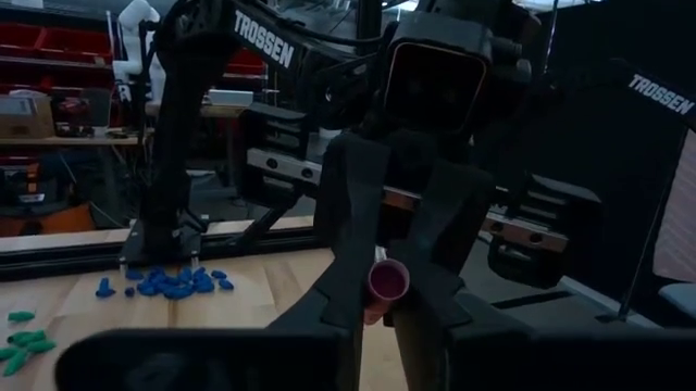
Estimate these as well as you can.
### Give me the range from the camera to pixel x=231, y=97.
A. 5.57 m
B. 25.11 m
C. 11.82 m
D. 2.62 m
D. 2.62 m

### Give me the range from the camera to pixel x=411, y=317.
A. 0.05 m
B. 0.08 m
B. 0.08 m

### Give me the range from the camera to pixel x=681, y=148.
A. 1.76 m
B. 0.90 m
A. 1.76 m

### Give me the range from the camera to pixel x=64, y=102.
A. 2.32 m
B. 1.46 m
A. 2.32 m

